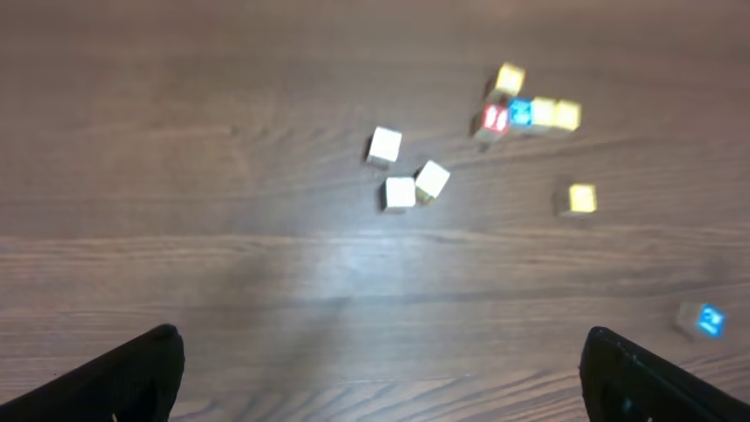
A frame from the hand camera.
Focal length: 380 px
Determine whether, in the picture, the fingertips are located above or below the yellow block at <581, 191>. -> below
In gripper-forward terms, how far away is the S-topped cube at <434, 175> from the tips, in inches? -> 13 inches
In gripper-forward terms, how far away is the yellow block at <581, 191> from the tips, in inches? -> 13 inches
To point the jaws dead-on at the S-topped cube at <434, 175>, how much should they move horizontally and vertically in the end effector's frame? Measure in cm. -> 6 centimetres to the right; 8 centimetres down
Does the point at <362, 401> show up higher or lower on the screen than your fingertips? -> lower
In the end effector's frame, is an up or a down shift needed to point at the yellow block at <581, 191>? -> down
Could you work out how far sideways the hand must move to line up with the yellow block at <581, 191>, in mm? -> 242 millimetres to the right
